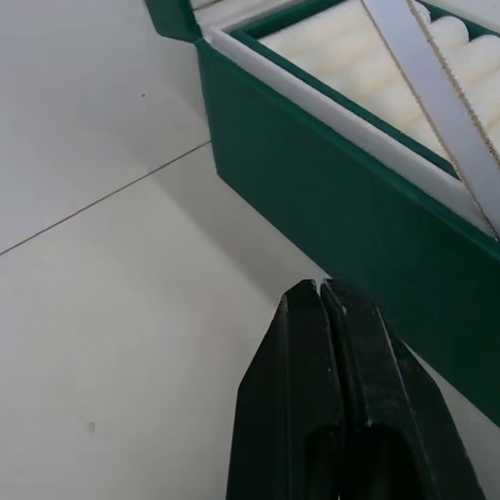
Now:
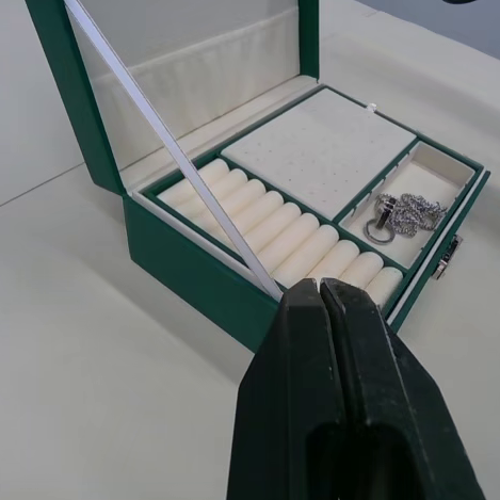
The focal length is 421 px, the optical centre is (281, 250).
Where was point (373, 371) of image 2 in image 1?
on the gripper
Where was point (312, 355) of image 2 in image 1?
on the gripper
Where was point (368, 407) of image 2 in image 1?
on the gripper
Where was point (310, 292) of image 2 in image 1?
on the gripper
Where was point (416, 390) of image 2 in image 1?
on the gripper
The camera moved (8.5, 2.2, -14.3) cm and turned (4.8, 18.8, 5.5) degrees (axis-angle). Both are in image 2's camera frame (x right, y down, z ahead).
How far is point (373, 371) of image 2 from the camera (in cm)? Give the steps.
Same point in image 1: it moves with the camera, so can't triangulate
Depth by eye ~ 6.2 cm
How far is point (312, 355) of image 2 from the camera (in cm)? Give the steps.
Same point in image 1: it moves with the camera, so can't triangulate
Depth by eye ~ 6.4 cm
